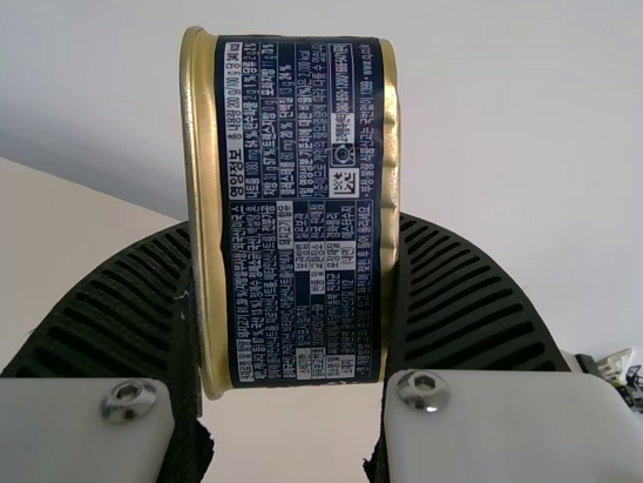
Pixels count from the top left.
Operator: Which has the lower depth value, the surface at (378, 329) or the surface at (442, 337)?
Robot: the surface at (442, 337)
Operator: What's the depth to the surface at (276, 42), in inches?
Robot: approximately 3.8 inches
Operator: Say which is more distant from the camera: the surface at (55, 159) or the surface at (279, 294).
Robot: the surface at (55, 159)
Operator: Give the depth of the surface at (594, 340) relative to the camera. (Unit: inches)
Robot: approximately 53.8 inches
Operator: I'd like the distance from the camera to the surface at (322, 342). (Unit: inches)
Robot: approximately 4.3 inches
